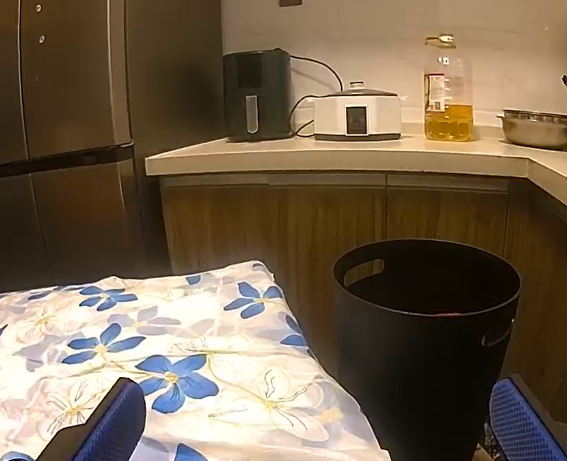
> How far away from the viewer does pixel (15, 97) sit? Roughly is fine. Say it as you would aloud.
One hundred five centimetres
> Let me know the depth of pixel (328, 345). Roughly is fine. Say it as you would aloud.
One hundred fourteen centimetres
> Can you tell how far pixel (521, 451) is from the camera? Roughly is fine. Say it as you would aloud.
Eight centimetres
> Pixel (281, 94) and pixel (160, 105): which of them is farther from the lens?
Pixel (281, 94)
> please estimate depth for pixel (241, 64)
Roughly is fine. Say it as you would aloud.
One hundred thirty centimetres
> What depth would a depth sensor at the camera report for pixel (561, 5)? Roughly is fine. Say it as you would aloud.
One hundred twelve centimetres
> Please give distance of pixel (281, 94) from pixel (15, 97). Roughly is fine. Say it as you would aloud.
Eighty-six centimetres
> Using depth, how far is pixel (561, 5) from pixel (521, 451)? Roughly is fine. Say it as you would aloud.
One hundred sixty-six centimetres
